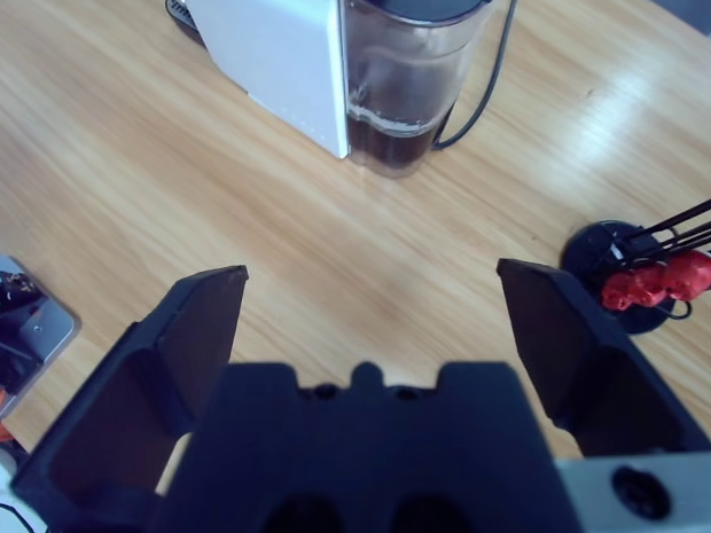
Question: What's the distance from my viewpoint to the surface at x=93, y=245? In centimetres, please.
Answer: 32.5 centimetres

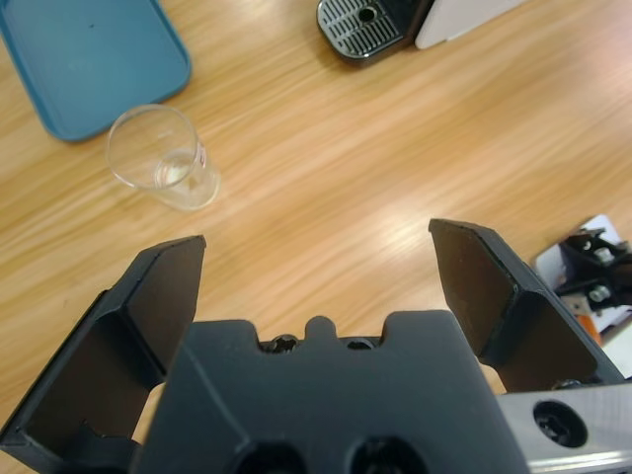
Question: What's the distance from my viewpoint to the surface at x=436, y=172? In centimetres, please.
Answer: 33.4 centimetres

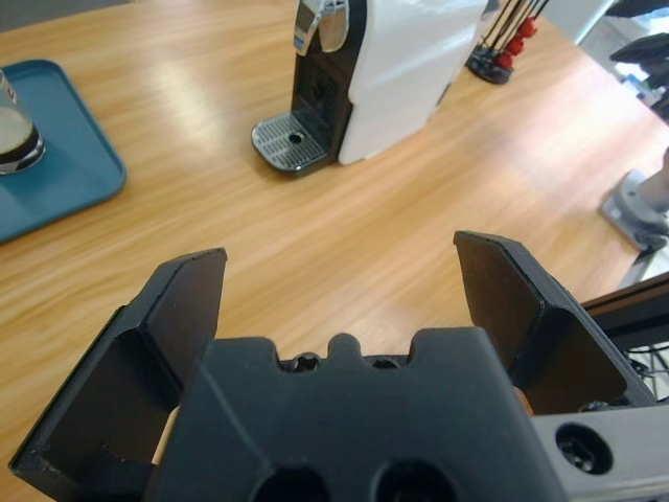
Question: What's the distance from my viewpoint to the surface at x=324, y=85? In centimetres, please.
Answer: 33.9 centimetres

